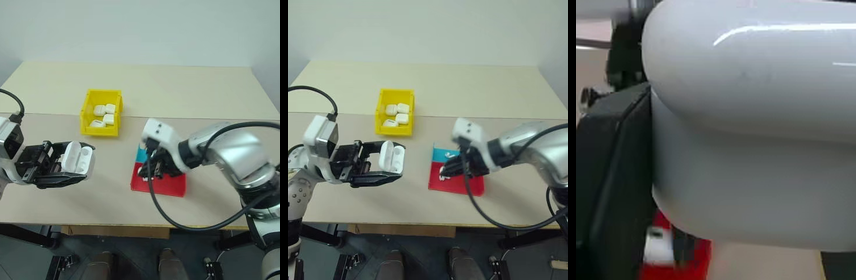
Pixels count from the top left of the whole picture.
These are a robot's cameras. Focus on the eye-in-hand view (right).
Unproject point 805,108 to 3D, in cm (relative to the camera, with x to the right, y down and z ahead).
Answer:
(1.3, -0.5, 7.6)

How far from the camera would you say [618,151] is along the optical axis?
0.076m

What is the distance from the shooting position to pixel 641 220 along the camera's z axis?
0.088 metres

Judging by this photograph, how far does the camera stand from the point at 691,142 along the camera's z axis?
3.52 inches

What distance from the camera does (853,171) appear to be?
3.50 inches

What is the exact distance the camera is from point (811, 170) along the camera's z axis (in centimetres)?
8.9

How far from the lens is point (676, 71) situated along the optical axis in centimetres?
7.6

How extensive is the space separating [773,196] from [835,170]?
0.012 meters

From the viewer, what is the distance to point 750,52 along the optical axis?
0.074 m

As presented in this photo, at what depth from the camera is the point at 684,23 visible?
77 millimetres

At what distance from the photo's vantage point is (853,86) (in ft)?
0.241

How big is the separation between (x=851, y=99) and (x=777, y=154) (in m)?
0.019

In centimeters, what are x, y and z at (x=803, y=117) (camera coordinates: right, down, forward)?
(1.3, -0.3, 7.7)

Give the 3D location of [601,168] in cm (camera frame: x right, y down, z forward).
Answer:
(-1.5, 0.4, 7.2)
